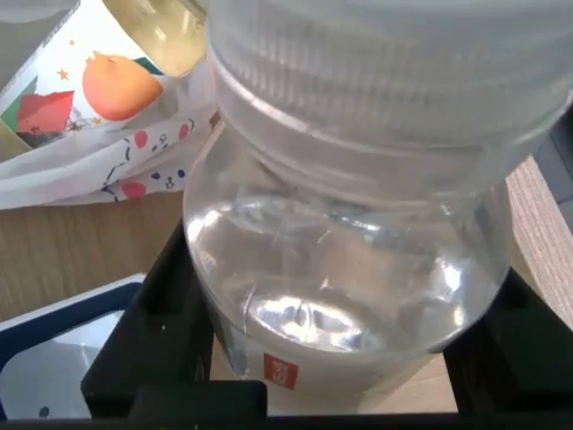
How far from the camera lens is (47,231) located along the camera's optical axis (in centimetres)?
24.5

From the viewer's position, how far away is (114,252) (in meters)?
0.279

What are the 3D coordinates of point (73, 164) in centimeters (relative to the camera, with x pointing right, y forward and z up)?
(-11.0, 19.8, 2.6)

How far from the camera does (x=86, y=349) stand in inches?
6.90

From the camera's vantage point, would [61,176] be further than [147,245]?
No

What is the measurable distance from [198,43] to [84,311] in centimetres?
14.8

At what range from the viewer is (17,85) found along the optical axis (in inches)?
8.61

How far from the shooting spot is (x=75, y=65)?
20.3 centimetres

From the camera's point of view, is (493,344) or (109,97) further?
(109,97)

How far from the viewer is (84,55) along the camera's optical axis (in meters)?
0.199

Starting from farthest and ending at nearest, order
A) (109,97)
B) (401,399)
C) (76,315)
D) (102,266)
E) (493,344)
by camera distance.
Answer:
(401,399)
(102,266)
(109,97)
(76,315)
(493,344)

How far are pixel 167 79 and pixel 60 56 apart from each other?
57 millimetres

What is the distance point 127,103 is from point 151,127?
23mm

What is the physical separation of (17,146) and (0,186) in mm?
89

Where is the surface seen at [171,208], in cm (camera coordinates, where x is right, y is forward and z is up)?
(-10.2, 34.3, 0.6)

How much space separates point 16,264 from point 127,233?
0.082 metres

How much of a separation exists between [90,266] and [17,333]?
0.351 ft

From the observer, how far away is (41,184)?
0.183 meters

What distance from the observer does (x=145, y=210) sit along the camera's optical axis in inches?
12.52

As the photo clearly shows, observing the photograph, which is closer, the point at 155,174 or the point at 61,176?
the point at 61,176

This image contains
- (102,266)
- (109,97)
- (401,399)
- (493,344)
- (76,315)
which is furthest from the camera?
(401,399)

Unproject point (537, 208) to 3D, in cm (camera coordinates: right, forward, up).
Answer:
(13.8, 21.4, 0.4)

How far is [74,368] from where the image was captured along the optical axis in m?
0.169
